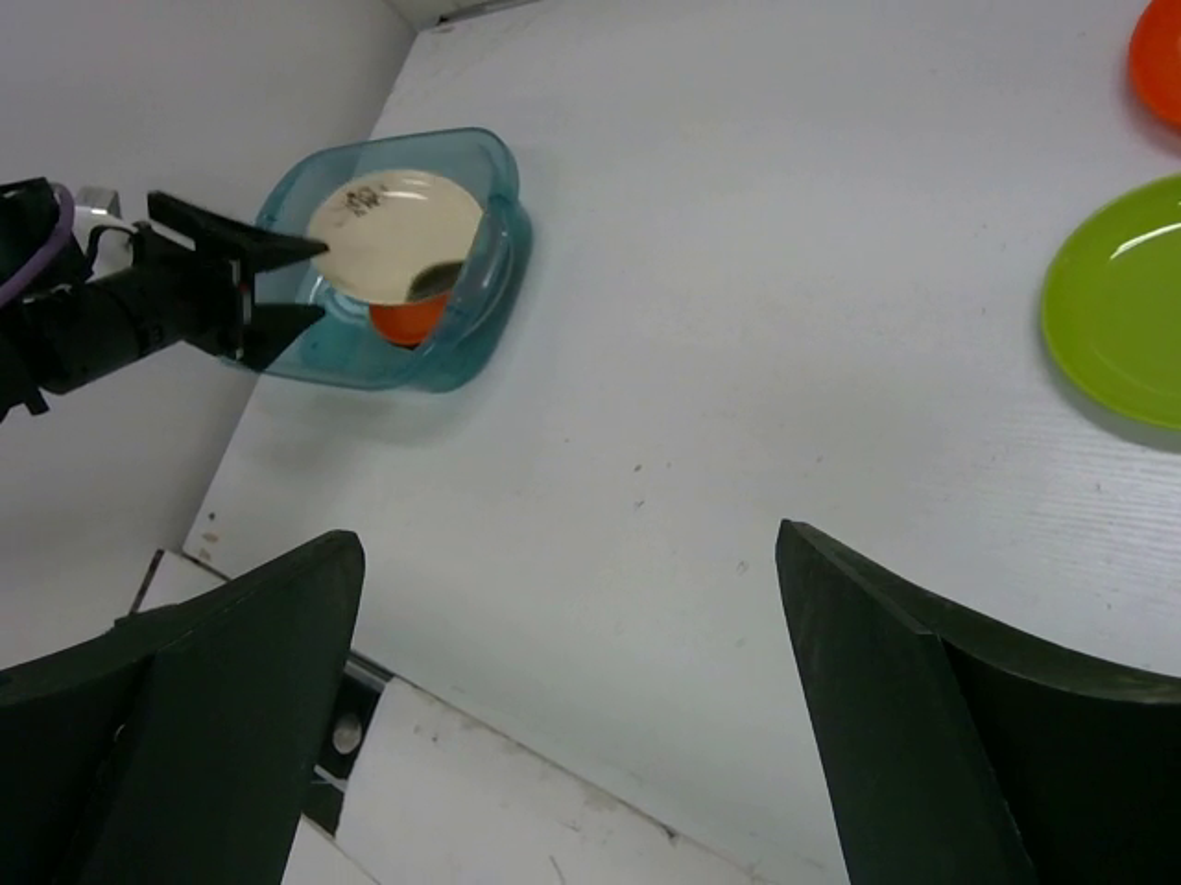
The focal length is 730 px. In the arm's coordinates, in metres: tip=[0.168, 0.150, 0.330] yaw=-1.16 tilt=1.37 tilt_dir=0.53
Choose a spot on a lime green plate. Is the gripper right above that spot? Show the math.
Lime green plate: at (1113, 284)
Going straight down, the gripper lands at: (884, 700)
Error right in the picture ≈ 0.160 m
Error up in the picture ≈ 0.201 m
Picture right, in the arm's axes = (cos(yaw), sin(yaw)) = (cos(-1.16), sin(-1.16)) = (0.399, -0.917)
Picture up, in the arm's axes = (-sin(yaw), cos(yaw)) = (0.917, 0.399)
Move = error right · picture right + error up · picture up = 0.160 · (0.399, -0.917) + 0.201 · (0.917, 0.399) = (0.248, -0.067) m
Goal = tip + move = (0.168, 0.150) + (0.248, -0.067) = (0.416, 0.083) m
Length of the move = √(0.248² + (-0.067)²) = 0.257 m
Lined up (within 0.02 m)? 0.257 ≥ 0.02, so no
